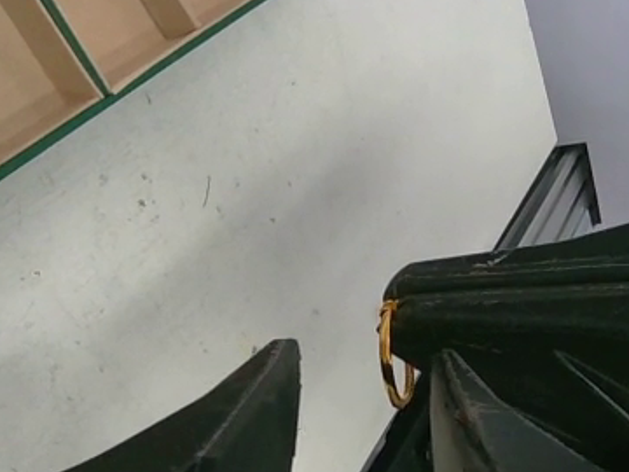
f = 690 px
the surface at (261, 320) depth (from camera): 12.3 in
the surface at (373, 242) depth (from camera): 15.1 in
the surface at (509, 261) depth (from camera): 6.1 in
